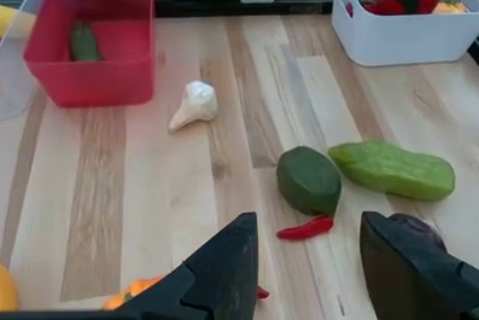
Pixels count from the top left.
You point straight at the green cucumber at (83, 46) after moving 236mm left and 24mm up.
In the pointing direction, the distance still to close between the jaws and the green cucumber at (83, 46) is 380mm.
